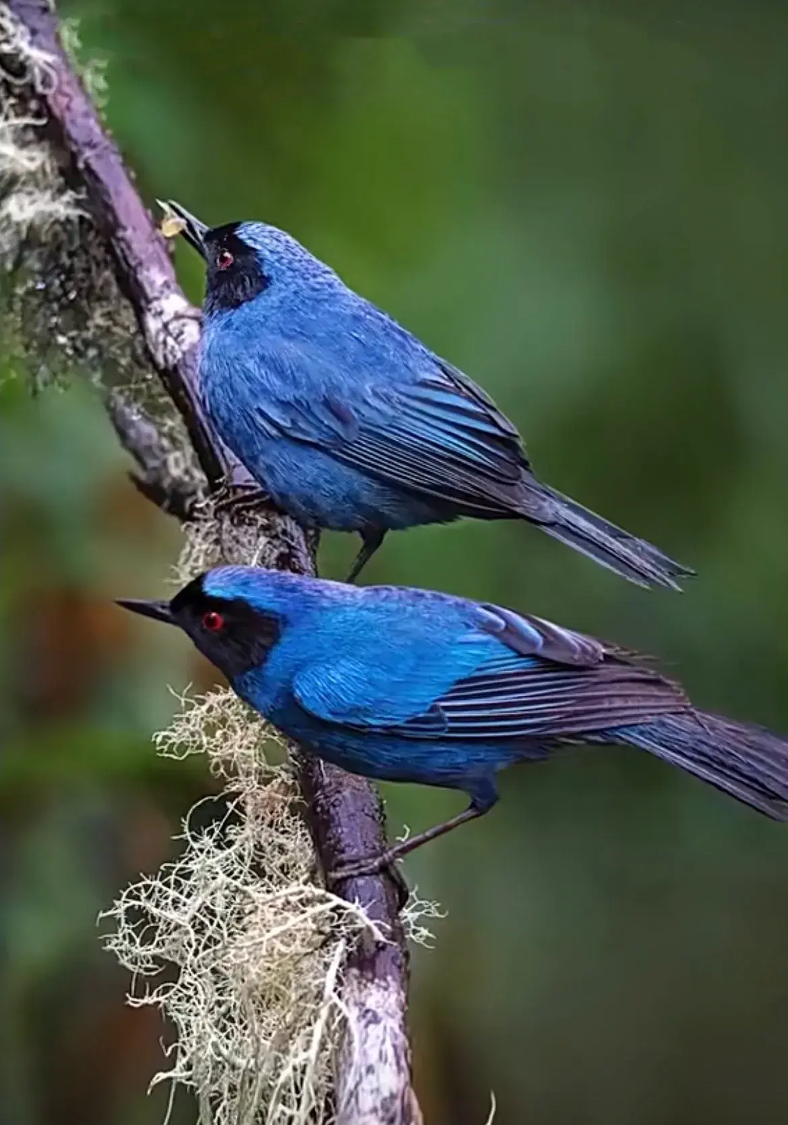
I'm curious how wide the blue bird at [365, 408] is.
43 mm
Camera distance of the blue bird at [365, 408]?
386 mm
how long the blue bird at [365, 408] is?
128 mm
